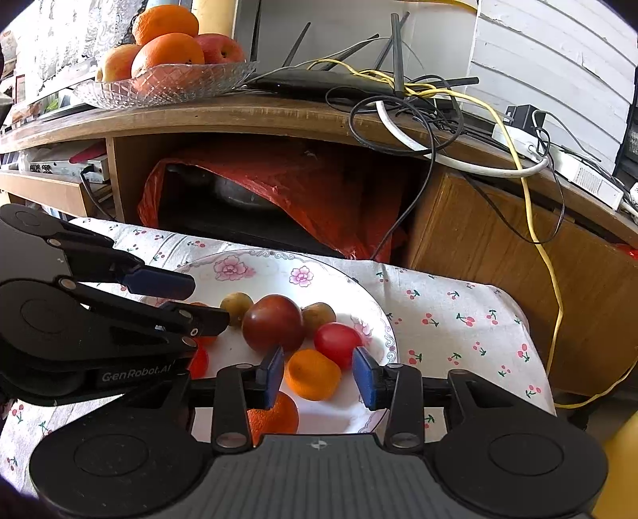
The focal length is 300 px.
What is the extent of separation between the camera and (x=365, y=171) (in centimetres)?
41.8

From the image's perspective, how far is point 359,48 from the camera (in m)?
0.425

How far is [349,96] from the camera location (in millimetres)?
296

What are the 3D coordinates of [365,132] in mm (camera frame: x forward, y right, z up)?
(221, 37, 123)

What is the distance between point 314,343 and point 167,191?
30.9 centimetres

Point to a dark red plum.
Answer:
(273, 328)

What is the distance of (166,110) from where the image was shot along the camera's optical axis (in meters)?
0.226

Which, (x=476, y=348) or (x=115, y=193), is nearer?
(x=476, y=348)

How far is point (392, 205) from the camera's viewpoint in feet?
1.351

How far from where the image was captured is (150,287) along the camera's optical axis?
157 millimetres

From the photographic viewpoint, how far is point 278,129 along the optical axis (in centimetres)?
23.9

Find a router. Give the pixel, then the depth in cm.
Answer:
(398, 92), 31.6 cm

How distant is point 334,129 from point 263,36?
0.473 m

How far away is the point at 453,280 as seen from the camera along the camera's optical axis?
0.909 feet

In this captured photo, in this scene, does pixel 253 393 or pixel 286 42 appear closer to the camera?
pixel 253 393

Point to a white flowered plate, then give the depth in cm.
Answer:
(279,263), 24.2 cm

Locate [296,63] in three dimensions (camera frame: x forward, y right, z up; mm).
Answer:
(483, -50, 443)

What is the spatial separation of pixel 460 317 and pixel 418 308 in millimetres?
41

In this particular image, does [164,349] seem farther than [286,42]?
No

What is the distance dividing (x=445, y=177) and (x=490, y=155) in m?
0.048
